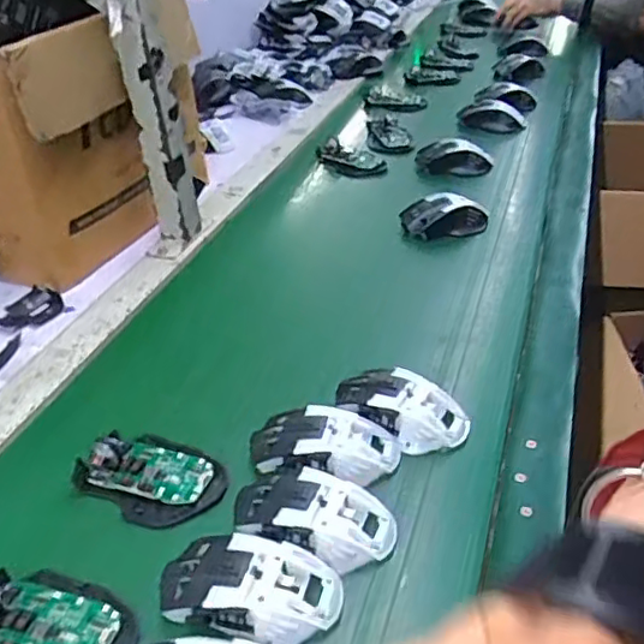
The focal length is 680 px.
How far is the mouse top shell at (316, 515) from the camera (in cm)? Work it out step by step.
Opposite edges: (240, 489), (391, 554)
True size ≈ 11.7 cm
Size in the image = √((391 − 240)² + (554 − 489)²) = 164 px
Distance = focal length × true size / size in the image = 680 × 11.7 / 164 = 48.5 cm
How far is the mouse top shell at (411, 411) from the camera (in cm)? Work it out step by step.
Opposite edges: (358, 374), (459, 446)
True size ≈ 10.5 cm
Size in the image = √((459 − 358)² + (446 − 374)²) = 124 px
Distance = focal length × true size / size in the image = 680 × 10.5 / 124 = 57.6 cm
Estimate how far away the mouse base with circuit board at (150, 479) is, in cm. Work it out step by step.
Opposite edges: (79, 457), (217, 504)
True size ≈ 11.3 cm
Size in the image = √((217 − 79)² + (504 − 457)²) = 146 px
Distance = focal length × true size / size in the image = 680 × 11.3 / 146 = 52.6 cm
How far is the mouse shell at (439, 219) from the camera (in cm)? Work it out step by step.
Opposite edges: (399, 221), (488, 212)
True size ≈ 11.3 cm
Size in the image = √((488 − 399)² + (221 − 212)²) = 89 px
Distance = focal length × true size / size in the image = 680 × 11.3 / 89 = 86.3 cm
